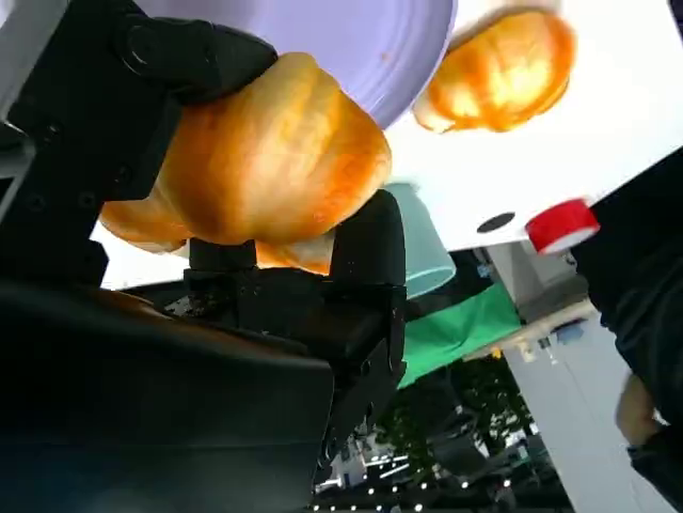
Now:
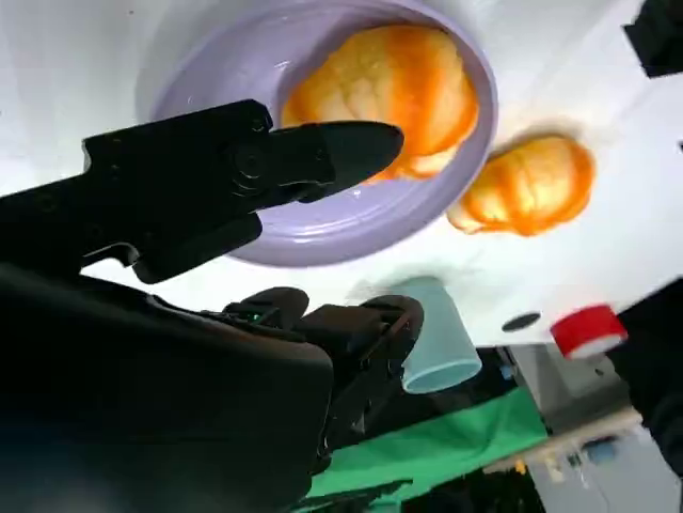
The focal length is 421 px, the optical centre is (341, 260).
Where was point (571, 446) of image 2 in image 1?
[542, 330]
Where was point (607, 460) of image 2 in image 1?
[574, 339]
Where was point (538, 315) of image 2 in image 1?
[512, 215]
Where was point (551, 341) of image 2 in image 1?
[525, 238]
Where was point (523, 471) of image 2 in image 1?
[499, 356]
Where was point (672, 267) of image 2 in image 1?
[648, 154]
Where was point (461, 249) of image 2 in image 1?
[431, 151]
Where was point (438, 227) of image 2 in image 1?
[405, 127]
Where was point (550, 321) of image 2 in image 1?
[524, 219]
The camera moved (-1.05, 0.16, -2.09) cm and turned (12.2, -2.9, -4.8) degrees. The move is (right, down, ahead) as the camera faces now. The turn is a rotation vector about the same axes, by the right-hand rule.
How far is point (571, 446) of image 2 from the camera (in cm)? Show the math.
Match in image 1: (542, 330)
Lens distortion: small
Without the rotation = (542, 330) rotated by (-12.2, 2.9, 4.8) degrees = (572, 450)
Shift in y = 450 - 446 = 4 px, too small to triangulate
Depth by eye: about 187.3 cm
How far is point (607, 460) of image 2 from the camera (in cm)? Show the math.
Match in image 1: (574, 339)
Lens distortion: small
Without the rotation = (574, 339) rotated by (-12.2, 2.9, 4.8) degrees = (609, 464)
Shift in y = 464 - 460 = 4 px, too small to triangulate
Depth by eye: about 193.3 cm
